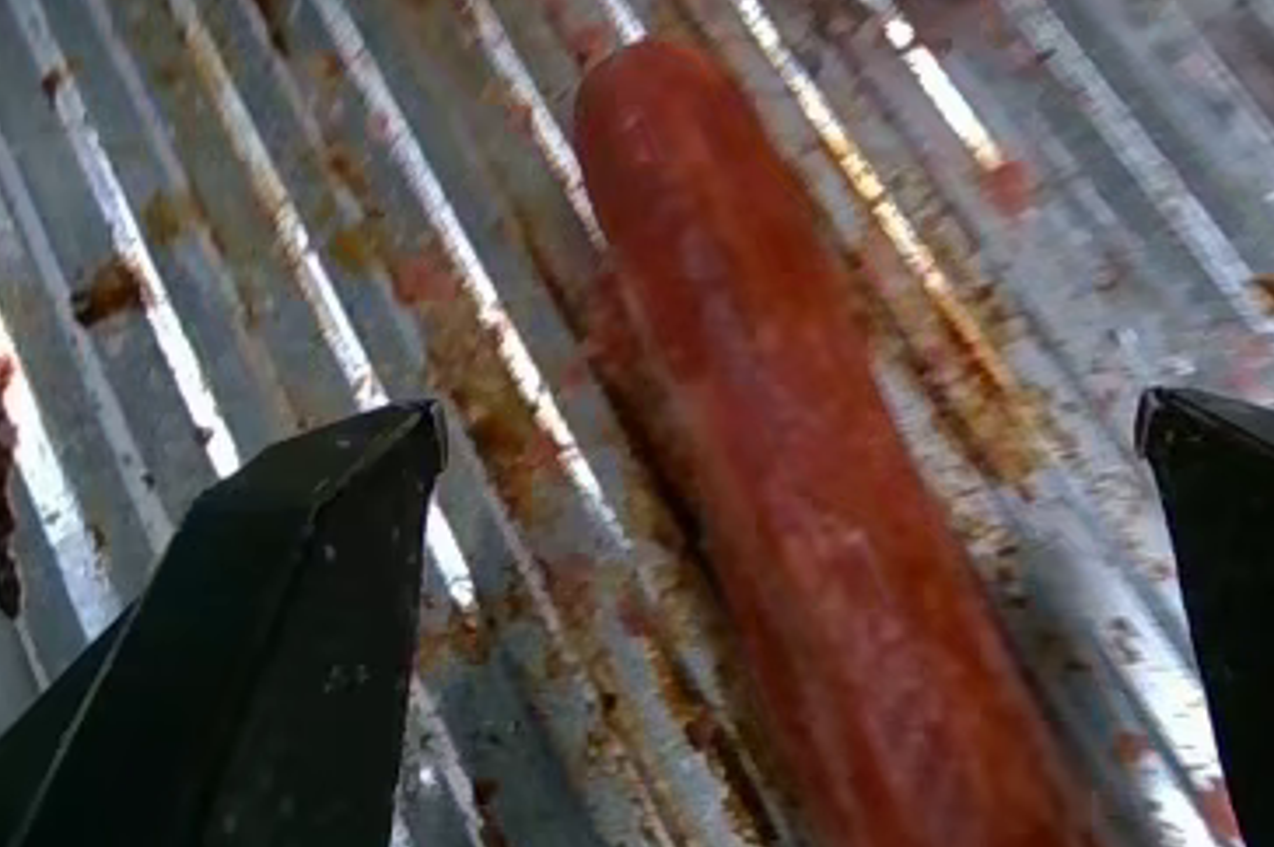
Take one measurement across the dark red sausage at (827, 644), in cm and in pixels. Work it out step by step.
Physical span ~ 2.0 cm
Edge pixels: (744, 685), (978, 573)
Span in pixels = sqrt((978 - 744)**2 + (685 - 573)**2) = 259 px
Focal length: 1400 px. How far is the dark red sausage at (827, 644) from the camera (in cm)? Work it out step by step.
Distance = focal length * physical span / span in pixels = 1400 * 2.0 / 259 = 10.8 cm
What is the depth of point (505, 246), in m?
0.119
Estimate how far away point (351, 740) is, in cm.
8.5
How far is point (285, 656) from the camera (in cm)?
6.9
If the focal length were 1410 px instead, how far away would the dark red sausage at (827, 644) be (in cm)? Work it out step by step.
Distance = focal length * physical span / span in pixels = 1410 * 2.0 / 259 = 10.9 cm
